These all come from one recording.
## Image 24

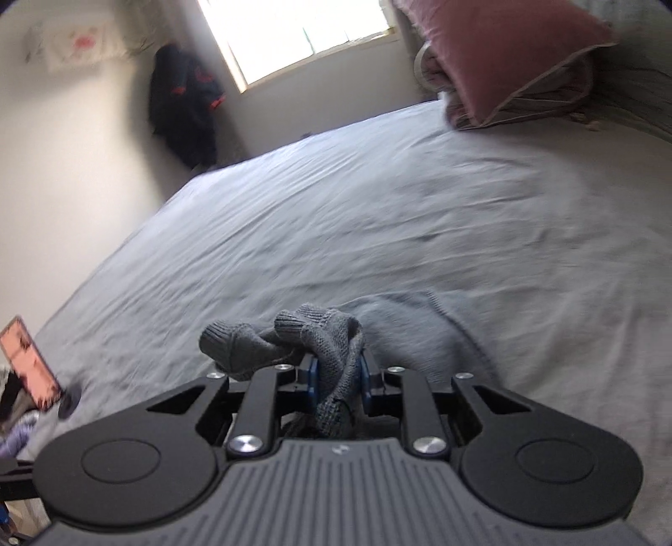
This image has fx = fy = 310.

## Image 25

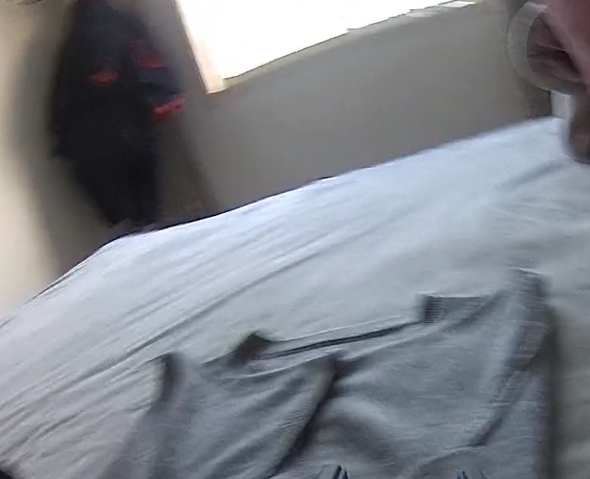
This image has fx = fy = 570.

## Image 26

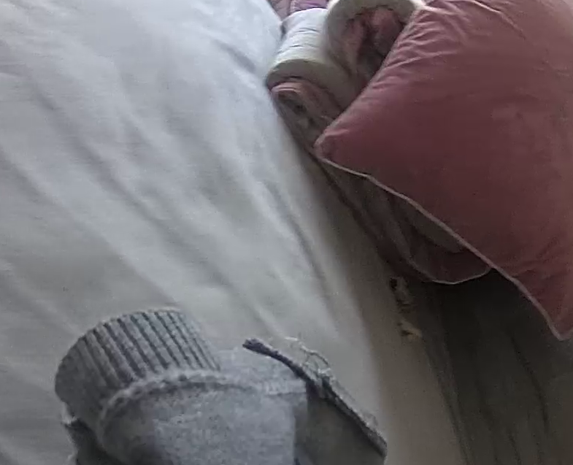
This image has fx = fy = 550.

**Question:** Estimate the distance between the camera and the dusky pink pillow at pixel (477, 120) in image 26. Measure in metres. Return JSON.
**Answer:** {"answer_m": 0.626}

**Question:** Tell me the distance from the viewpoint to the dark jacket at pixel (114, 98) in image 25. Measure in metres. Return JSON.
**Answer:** {"answer_m": 2.521}

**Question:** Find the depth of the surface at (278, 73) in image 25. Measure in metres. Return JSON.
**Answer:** {"answer_m": 2.611}

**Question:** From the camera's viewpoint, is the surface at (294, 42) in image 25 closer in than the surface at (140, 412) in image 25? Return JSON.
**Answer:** {"answer": false}

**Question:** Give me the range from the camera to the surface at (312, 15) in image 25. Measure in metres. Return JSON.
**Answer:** {"answer_m": 2.615}

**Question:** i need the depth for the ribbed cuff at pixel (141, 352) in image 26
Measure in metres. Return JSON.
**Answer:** {"answer_m": 0.123}

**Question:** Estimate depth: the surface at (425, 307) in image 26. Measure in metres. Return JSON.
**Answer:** {"answer_m": 0.917}

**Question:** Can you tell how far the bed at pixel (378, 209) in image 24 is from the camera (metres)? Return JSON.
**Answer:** {"answer_m": 0.463}

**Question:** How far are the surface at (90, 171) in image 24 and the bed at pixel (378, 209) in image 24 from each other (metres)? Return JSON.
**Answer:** {"answer_m": 2.096}

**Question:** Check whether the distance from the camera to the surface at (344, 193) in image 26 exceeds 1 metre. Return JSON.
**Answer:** {"answer": false}

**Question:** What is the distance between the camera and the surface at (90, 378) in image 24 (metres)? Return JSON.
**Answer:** {"answer_m": 0.385}

